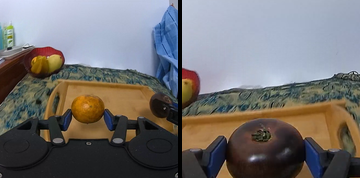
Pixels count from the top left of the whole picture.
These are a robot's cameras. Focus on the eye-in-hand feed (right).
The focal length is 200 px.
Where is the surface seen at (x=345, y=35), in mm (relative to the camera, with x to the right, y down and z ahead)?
(265, -190, 671)

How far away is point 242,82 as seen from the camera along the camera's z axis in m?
0.776

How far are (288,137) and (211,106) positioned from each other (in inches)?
16.06

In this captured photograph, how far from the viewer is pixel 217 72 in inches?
30.65

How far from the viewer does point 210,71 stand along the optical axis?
781 millimetres

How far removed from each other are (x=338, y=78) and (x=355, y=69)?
0.456ft

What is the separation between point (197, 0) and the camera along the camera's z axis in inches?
27.37

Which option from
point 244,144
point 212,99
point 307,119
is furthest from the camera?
point 212,99

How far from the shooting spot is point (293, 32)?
2.275ft

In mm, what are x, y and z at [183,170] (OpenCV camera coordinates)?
(-36, 34, 73)

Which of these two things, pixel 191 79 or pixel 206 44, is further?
pixel 206 44

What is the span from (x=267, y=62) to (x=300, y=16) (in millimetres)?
206

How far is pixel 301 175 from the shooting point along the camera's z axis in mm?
226

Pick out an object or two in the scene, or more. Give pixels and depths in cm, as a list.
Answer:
- dark purple round fruit (265,157): 11.9 cm
- tray (202,124): 41.1 cm

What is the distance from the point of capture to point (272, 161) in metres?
0.118

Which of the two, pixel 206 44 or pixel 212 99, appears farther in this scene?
pixel 206 44

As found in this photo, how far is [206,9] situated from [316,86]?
19.49 inches

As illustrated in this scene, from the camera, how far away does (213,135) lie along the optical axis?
36.6 cm
